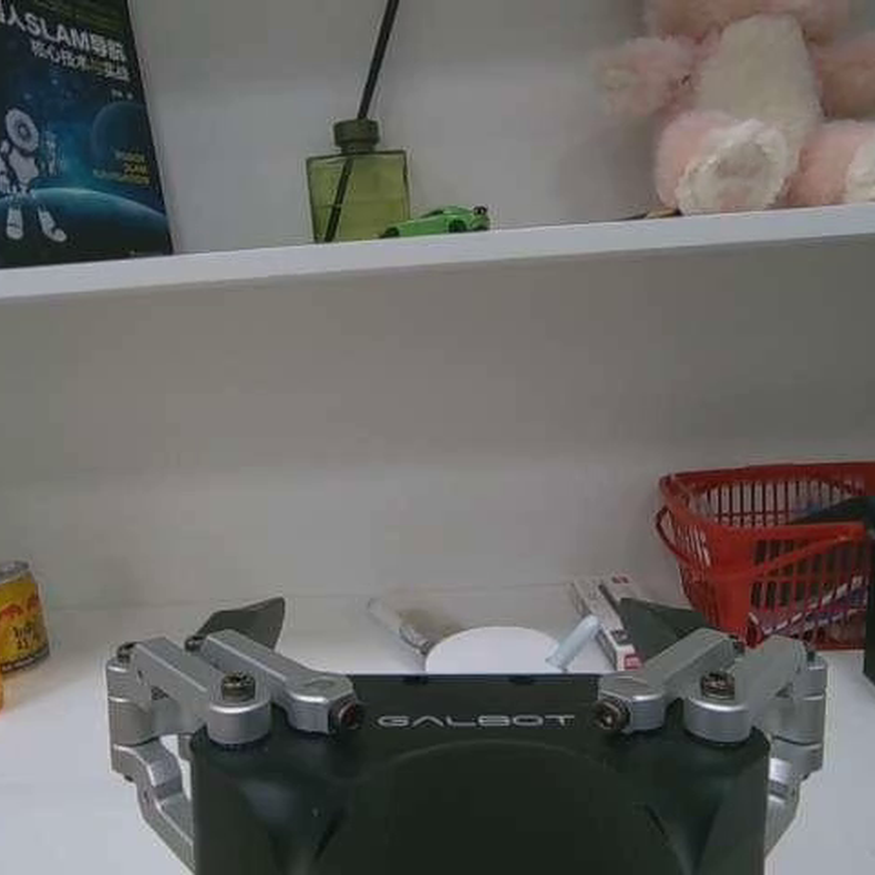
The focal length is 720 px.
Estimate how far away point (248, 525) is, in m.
0.752
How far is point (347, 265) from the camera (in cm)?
43.4
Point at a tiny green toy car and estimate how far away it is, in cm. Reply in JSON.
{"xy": [452, 219], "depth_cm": 50.7}
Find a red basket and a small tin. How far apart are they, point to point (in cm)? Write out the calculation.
Red basket: at (764, 575), depth ≈ 56.1 cm
Small tin: at (10, 587), depth ≈ 63.2 cm
Difference across the image ≈ 63.4 cm
Depth difference = 63.2 − 56.1 = 7.1 cm
Distance = √(difference across the image² + depth difference²) = √(63.4² + 7.1²) = 63.8 cm
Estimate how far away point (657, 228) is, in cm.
44.4
